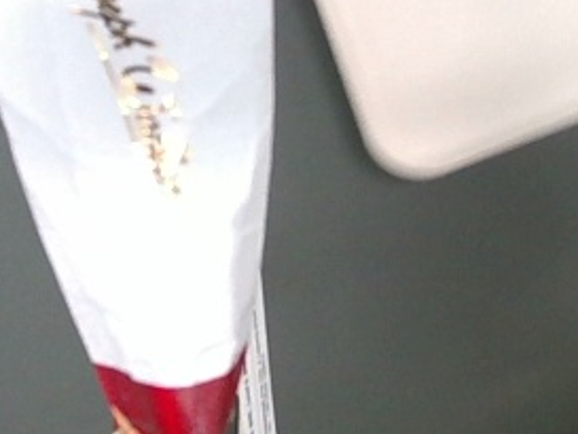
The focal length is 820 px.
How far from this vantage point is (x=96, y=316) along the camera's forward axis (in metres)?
0.12

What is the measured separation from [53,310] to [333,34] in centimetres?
22.3

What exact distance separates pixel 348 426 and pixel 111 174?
0.43 m

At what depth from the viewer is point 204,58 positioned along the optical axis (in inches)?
4.33

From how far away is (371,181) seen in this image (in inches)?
18.50

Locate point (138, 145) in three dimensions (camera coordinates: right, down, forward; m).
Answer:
(-0.021, -0.010, 0.111)

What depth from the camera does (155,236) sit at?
0.11 meters

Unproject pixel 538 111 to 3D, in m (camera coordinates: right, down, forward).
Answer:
(0.140, -0.060, 0.467)

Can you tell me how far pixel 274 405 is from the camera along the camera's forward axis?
506 millimetres

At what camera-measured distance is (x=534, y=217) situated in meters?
0.49

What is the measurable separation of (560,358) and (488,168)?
0.13 m

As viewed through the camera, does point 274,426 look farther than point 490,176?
Yes

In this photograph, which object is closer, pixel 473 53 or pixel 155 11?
pixel 155 11

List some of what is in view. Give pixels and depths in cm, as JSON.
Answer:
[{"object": "box", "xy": [117, 1], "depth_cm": 10.6}]

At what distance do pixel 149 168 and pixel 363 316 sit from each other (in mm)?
393

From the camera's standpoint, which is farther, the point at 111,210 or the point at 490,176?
the point at 490,176

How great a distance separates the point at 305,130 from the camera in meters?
0.46

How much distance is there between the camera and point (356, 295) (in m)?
0.49
